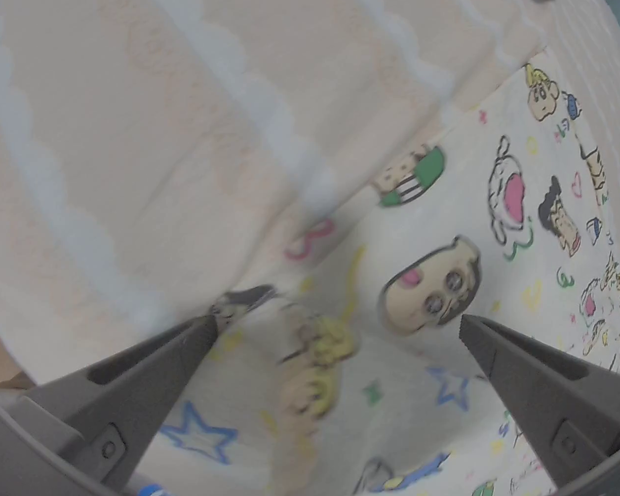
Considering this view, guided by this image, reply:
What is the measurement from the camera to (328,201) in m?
0.088

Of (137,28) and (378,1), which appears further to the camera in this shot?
(378,1)

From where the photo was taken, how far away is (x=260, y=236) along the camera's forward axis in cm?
8.4

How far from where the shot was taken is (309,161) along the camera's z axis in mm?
85

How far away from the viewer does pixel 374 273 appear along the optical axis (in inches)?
3.53

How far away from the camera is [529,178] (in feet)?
0.379

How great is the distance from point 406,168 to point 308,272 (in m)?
0.056

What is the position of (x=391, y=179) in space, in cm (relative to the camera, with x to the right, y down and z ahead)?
(3.1, -2.6, 9.3)

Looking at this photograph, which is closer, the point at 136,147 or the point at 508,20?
the point at 136,147

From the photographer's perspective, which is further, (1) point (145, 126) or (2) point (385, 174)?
(2) point (385, 174)

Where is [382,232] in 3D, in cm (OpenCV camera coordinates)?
(2.6, -0.5, 9.1)

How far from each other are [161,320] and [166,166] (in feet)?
0.164

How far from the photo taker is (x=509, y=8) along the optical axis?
0.333ft

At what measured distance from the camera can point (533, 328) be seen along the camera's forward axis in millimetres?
124

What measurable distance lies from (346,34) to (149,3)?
3.27 inches

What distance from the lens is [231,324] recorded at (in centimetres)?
8.5

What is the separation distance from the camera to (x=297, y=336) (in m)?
0.086

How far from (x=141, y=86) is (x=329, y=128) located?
2.72 inches

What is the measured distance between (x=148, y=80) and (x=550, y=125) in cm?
23.0

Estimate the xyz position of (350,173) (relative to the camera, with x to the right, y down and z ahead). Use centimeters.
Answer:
(1.4, -2.7, 8.9)
